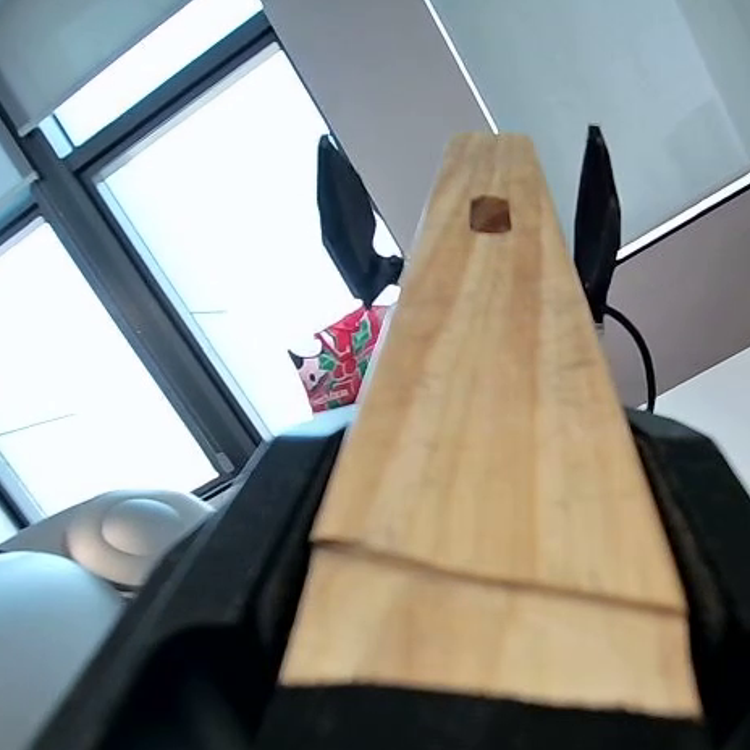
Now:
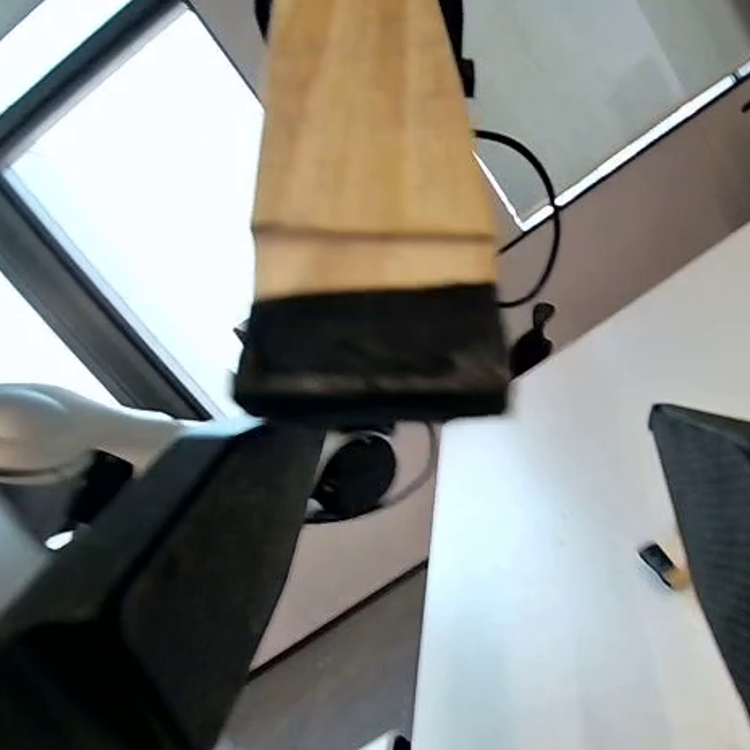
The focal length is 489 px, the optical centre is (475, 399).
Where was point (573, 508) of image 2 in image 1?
hidden
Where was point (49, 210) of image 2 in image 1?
[134, 224]
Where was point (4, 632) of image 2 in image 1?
on the gripper
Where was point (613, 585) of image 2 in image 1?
hidden
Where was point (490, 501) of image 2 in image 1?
hidden
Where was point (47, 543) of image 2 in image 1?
hidden
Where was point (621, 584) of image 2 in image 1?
hidden
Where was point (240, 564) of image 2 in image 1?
on the gripper
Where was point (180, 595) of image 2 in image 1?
on the gripper
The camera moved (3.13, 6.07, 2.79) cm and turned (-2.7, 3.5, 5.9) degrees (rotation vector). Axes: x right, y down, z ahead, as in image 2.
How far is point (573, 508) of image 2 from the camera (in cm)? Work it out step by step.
Match in image 1: hidden, so can't triangulate
Depth ~ 45.4 cm
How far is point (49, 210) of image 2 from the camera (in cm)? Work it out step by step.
Match in image 1: (134, 224)
Lens distortion: small
Corrected for the turn = (134, 224) rotated by (2.7, -3.5, -5.9) degrees = (62, 229)
Disparity in y = 229 - 210 = 19 px
Pixels from centre = 229 - 399 = -170 px
Depth = (focal length * move down - pixels from centre * move ahead) / disparity = (489 * 6.07 - (-170) * 2.79) / 19 = (2968.23 - (-474.3)) / 19 = 3442.53 / 19 = 181.2 cm
